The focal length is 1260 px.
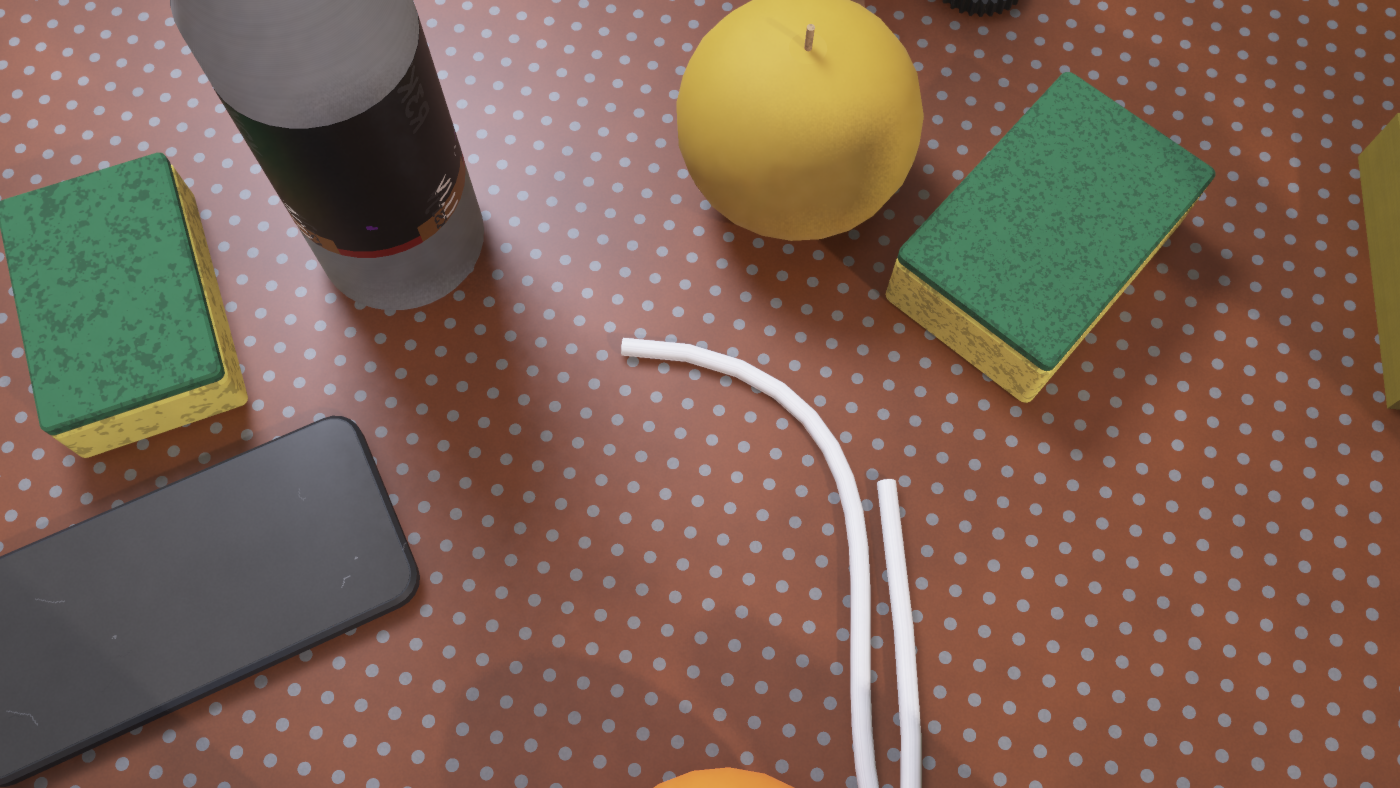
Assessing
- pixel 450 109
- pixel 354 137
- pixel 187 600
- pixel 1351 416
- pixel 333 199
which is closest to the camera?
pixel 354 137

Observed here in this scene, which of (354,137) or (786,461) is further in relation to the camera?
(786,461)

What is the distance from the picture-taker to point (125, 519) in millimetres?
409

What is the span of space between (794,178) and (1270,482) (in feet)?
0.63

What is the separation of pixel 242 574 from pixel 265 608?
0.01 metres

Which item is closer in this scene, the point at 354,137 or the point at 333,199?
the point at 354,137

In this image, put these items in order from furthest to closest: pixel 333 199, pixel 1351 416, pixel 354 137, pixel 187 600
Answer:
pixel 1351 416 → pixel 187 600 → pixel 333 199 → pixel 354 137

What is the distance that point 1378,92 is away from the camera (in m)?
0.48

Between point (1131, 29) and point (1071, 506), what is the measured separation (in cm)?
19.8

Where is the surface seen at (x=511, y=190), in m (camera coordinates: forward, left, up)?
(0.463, 0.070, 0.075)

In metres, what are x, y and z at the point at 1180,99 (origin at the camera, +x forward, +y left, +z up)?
(0.479, -0.183, 0.112)

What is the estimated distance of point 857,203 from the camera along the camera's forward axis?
410 millimetres

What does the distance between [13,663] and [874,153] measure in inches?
12.36

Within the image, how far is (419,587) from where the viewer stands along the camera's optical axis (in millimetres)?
409

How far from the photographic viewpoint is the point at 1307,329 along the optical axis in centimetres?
44.4

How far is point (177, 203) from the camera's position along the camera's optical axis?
42.8cm

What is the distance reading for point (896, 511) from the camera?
0.41 m

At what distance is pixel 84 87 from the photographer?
47.9 cm

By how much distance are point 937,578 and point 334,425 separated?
0.21 meters

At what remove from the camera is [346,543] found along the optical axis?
1.332 ft

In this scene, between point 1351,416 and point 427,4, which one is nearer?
point 1351,416

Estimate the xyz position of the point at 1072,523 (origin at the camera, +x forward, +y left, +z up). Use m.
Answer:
(0.418, -0.124, -0.043)

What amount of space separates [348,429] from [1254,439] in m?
0.31
